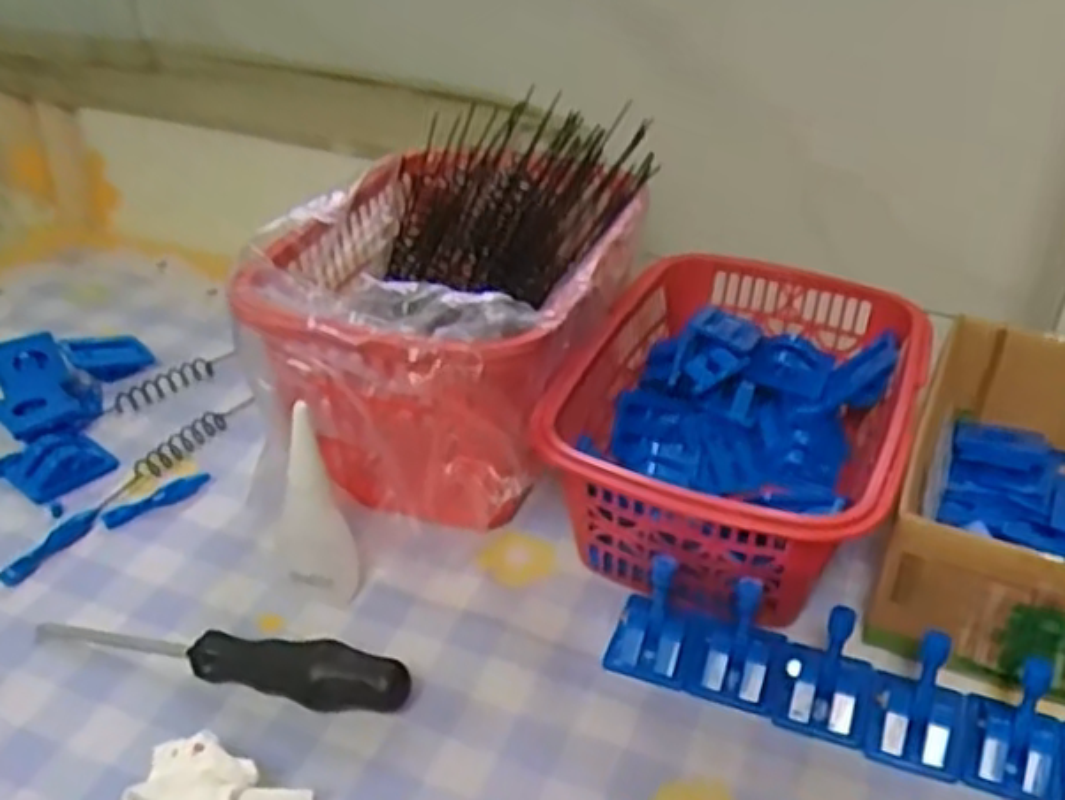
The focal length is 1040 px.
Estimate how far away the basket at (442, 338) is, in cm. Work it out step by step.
Edge pixels: (473, 106), (473, 528)
True size across the line of sight ≈ 22.0 cm
Size in the image = 528 − 106 = 422 px
Depth = focal length × true size ÷ size in the image = 1040 × 22.0 ÷ 422 = 54.2 cm
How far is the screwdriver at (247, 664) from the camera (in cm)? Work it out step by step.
Edge pixels: (39, 624), (393, 712)
True size across the line of sight ≈ 14.5 cm
Size in the image = √((393 − 39)² + (712 − 624)²) = 365 px
Depth = focal length × true size ÷ size in the image = 1040 × 14.5 ÷ 365 = 41.3 cm
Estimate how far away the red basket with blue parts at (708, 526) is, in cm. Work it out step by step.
Edge pixels: (534, 408), (893, 506)
True size across the line of sight ≈ 17.9 cm
Size in the image = √((893 − 534)² + (506 − 408)²) = 372 px
Depth = focal length × true size ÷ size in the image = 1040 × 17.9 ÷ 372 = 50.0 cm
